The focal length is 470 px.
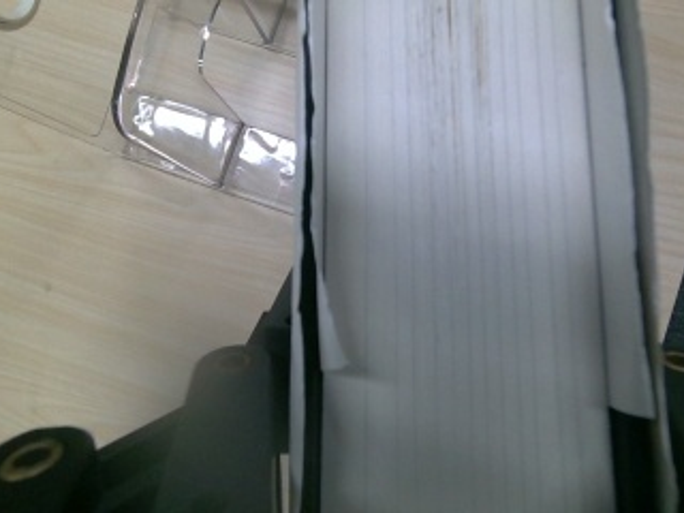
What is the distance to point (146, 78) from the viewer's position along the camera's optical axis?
32.6 cm

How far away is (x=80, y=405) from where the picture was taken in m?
0.325

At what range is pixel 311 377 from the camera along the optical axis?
7.1cm

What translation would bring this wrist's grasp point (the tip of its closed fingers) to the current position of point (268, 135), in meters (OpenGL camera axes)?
(-0.067, 0.088, -0.201)

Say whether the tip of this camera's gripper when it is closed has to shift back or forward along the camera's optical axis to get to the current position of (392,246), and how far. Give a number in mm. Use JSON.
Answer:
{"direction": "back", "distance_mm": 41}

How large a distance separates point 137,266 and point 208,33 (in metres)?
0.163

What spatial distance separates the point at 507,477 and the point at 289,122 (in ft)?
0.916

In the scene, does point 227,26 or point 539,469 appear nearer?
point 539,469

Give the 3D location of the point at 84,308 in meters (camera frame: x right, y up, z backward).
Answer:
(-0.172, -0.035, -0.327)

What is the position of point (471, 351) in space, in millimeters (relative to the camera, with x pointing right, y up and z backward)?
(19, -14, -68)

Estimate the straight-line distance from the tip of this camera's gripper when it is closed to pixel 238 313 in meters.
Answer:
0.220

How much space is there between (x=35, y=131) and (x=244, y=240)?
16.6 cm

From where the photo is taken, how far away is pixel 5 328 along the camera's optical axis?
0.335 meters

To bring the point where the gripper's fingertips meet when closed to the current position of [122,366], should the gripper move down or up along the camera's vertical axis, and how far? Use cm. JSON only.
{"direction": "down", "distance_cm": 6.5}

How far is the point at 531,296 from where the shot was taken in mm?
67

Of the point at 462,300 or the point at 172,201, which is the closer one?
the point at 462,300

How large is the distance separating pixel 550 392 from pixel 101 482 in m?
0.063

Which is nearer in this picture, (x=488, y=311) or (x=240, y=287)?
(x=488, y=311)

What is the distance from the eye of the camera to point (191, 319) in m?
0.316

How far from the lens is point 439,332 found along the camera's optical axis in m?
0.068

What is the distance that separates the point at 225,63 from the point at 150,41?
0.055 meters

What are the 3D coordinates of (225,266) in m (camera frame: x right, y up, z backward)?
(-0.076, -0.006, -0.314)

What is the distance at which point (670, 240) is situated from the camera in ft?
0.899

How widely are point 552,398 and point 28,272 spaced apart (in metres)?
0.362

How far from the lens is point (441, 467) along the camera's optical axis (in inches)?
2.64
